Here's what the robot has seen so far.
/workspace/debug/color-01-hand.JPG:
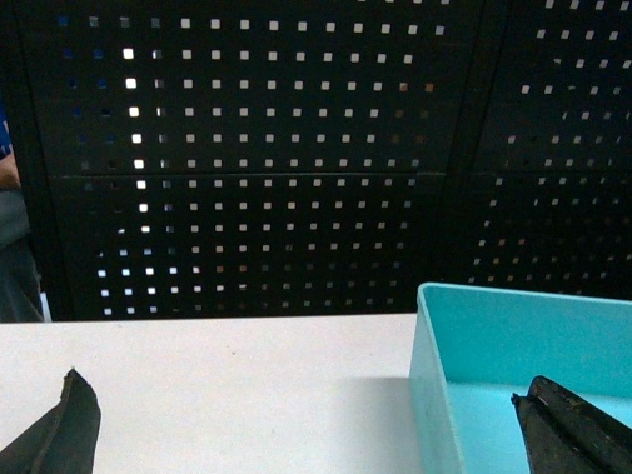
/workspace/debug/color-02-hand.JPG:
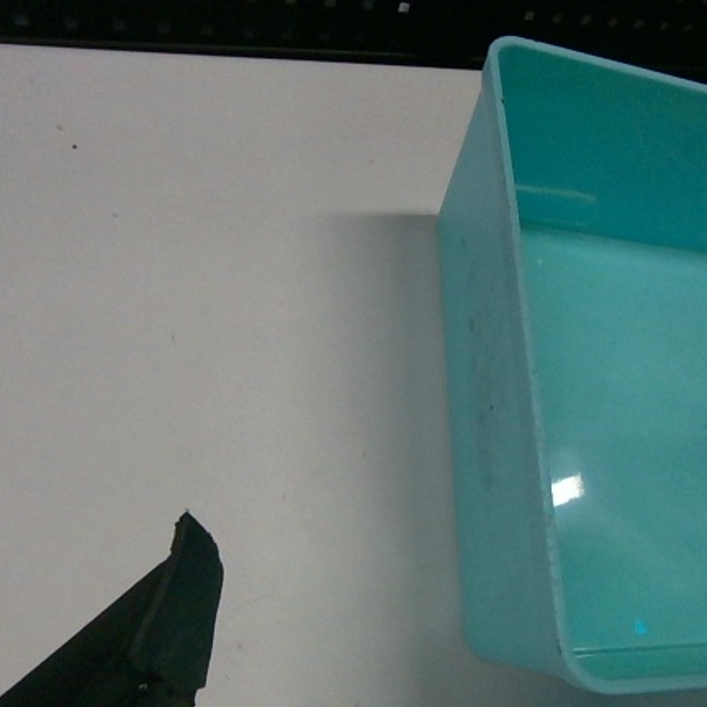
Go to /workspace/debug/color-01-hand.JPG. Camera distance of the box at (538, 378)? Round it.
4 inches.
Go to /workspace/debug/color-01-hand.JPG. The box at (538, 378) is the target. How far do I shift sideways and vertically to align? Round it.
Right by 2 inches, up by 0 inches.
